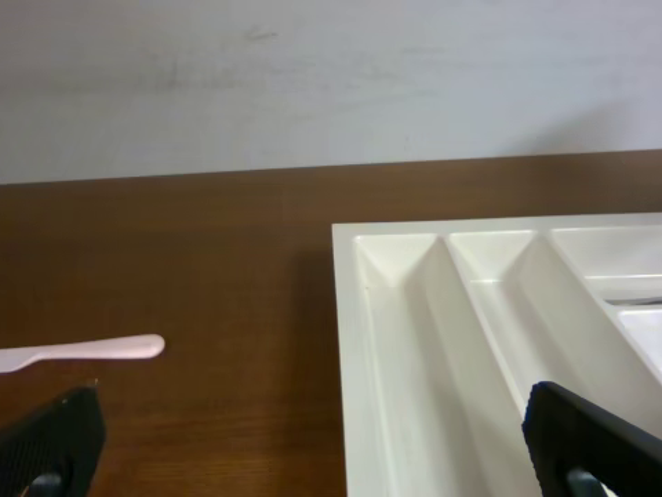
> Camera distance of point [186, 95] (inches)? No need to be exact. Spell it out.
Twenty-two inches
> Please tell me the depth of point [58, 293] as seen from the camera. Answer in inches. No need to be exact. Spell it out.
Sixteen inches
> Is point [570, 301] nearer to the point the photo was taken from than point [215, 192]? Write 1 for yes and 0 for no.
1
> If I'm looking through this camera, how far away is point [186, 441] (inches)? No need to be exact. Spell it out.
Eleven inches
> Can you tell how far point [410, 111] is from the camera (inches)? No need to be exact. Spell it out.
Twenty-three inches
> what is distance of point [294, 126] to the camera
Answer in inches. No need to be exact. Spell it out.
Twenty-three inches
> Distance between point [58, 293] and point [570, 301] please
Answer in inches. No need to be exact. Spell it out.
Seventeen inches
